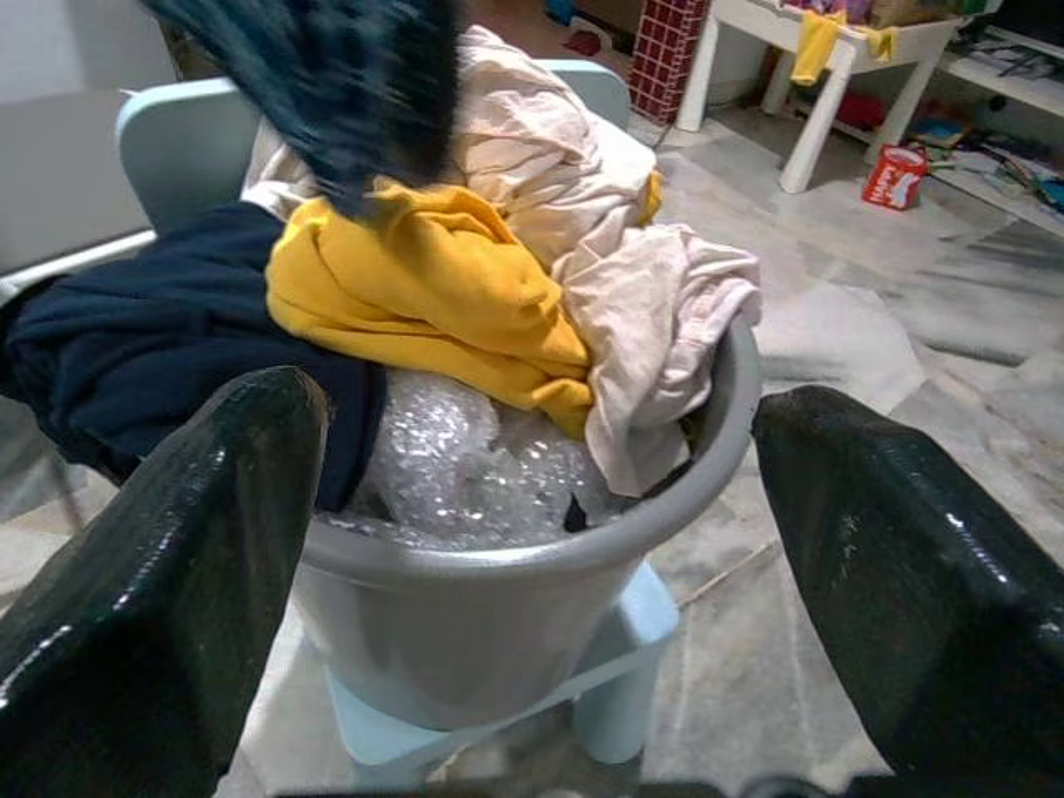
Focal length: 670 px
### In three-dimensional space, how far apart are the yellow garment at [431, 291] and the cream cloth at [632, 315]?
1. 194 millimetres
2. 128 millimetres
2

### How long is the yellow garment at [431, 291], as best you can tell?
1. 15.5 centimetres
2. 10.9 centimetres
1

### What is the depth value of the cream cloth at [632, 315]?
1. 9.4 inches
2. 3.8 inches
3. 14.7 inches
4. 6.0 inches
3

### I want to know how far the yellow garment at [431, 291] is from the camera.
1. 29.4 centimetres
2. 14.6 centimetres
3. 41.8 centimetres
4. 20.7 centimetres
1

